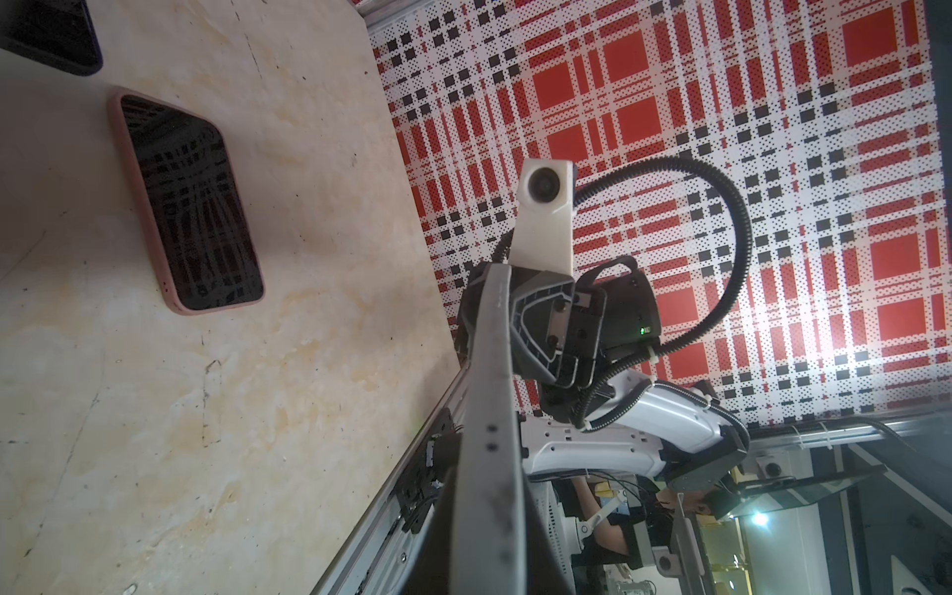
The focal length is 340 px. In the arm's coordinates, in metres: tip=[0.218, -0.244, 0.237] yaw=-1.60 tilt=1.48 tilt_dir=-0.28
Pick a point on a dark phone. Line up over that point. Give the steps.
Dark phone: pixel (180, 168)
Going straight down, the gripper lands: left of the image
Error right in the image ≈ -0.081 m, after correcting for the viewing angle (in raw pixels, the point is right of the landing spot)
Error up in the image ≈ 0.214 m
Image right, in the arm's axes = (cos(yaw), sin(yaw)) = (cos(-1.60), sin(-1.60)) = (-0.029, -1.000)
Image up, in the arm's axes = (-sin(yaw), cos(yaw)) = (1.000, -0.029)
Move = error right * image right + error up * image up = -0.081 * (-0.029, -1.000) + 0.214 * (1.000, -0.029) = (0.216, 0.075) m
Goal = tip + move = (0.218, -0.244) + (0.216, 0.075) = (0.434, -0.169) m
Distance to move = sqrt(0.216^2 + 0.075^2) = 0.229 m
Lined up to begin with (within 0.02 m)? 0.229 >= 0.02, so no
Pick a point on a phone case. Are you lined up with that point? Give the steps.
Phone case: pixel (117, 120)
Going straight down, the gripper lands: left of the image
Error right in the image ≈ -0.118 m, after correcting for the viewing angle (in raw pixels, the point is right of the landing spot)
Error up in the image ≈ 0.205 m
Image right, in the arm's axes = (cos(yaw), sin(yaw)) = (cos(-1.60), sin(-1.60)) = (-0.029, -1.000)
Image up, in the arm's axes = (-sin(yaw), cos(yaw)) = (1.000, -0.029)
Move = error right * image right + error up * image up = -0.118 * (-0.029, -1.000) + 0.205 * (1.000, -0.029) = (0.208, 0.112) m
Goal = tip + move = (0.218, -0.244) + (0.208, 0.112) = (0.426, -0.132) m
Distance to move = sqrt(0.208^2 + 0.112^2) = 0.236 m
Lined up (within 0.02 m)? 0.236 >= 0.02, so no
